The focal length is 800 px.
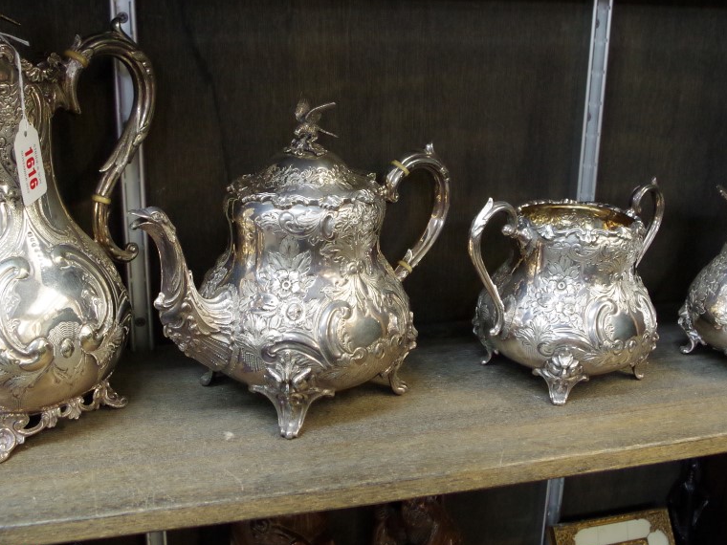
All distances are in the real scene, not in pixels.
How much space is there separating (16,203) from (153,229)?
0.36ft

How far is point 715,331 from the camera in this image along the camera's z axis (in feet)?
2.70

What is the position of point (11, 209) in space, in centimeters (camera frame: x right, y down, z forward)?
(-28, -5, 62)

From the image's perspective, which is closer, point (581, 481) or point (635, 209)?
point (635, 209)

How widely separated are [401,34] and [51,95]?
351 mm

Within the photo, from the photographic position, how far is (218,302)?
0.67 m

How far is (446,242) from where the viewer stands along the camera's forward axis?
0.89 meters

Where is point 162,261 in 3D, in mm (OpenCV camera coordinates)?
(-163, -9, 645)

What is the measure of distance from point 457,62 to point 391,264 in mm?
229

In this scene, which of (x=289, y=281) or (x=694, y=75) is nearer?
(x=289, y=281)

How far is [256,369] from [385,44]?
0.36m

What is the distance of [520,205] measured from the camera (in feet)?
2.93

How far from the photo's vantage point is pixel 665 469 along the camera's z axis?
1096mm

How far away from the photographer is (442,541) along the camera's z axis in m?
0.91

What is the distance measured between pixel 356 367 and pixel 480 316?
0.61ft

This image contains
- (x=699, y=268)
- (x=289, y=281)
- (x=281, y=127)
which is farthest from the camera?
(x=699, y=268)

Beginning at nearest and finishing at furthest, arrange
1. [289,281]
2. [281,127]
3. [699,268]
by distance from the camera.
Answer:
1. [289,281]
2. [281,127]
3. [699,268]

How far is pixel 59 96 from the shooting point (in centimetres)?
66

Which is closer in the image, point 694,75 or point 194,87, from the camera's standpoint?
point 194,87

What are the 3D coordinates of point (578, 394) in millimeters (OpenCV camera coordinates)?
(206, 117, 775)

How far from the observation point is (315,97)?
804 mm

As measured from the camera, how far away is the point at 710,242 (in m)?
0.99

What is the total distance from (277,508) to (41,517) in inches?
6.5
